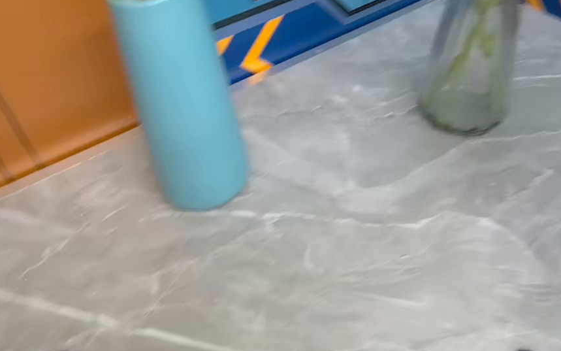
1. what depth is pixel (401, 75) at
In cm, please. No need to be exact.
Estimated at 59 cm.
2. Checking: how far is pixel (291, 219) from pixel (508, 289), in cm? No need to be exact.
It comes to 20 cm.
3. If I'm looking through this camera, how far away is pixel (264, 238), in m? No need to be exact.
0.44 m.
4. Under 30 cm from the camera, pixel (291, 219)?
nope
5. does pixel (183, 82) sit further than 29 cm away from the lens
yep
